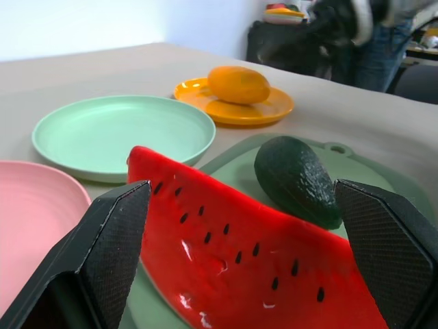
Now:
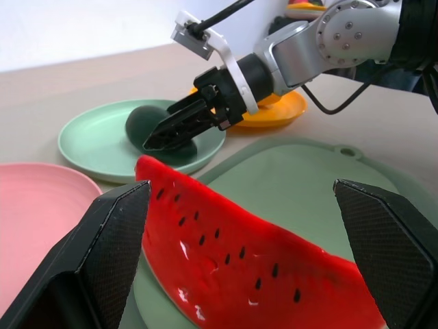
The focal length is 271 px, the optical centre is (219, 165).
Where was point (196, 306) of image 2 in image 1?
[201, 313]
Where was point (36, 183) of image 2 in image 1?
[8, 182]
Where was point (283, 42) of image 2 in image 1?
moved
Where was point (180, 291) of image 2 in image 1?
[181, 297]
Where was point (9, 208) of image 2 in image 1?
out of view
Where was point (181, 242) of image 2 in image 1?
[182, 241]
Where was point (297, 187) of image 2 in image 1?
hidden
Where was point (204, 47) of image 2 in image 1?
moved
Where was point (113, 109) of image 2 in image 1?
[93, 105]
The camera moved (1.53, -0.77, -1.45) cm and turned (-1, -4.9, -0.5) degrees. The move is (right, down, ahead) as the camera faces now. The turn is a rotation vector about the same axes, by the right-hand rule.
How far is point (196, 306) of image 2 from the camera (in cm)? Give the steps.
Match in image 1: (201, 313)
Lens distortion: small
Without the rotation = (201, 313) rotated by (1, 4.9, 0.5) degrees = (223, 307)
Disparity in x = 223 - 196 = 27 px
Pixels from centre = 223 - 219 = 4 px
Depth = (focal length × move right - pixels from centre × move ahead) / disparity = (271 × 1.53 - 4 × (-1.45)) / 27 = (414.63 - (-5.8)) / 27 = 420.43 / 27 = 15.6 cm
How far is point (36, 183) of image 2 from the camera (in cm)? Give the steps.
Match in image 1: (8, 182)
Lens distortion: small
Without the rotation = (8, 182) rotated by (1, 4.9, 0.5) degrees = (43, 175)
Disparity in y = 175 - 183 = -8 px, too small to triangulate
Estimated depth ≈ 24.8 cm
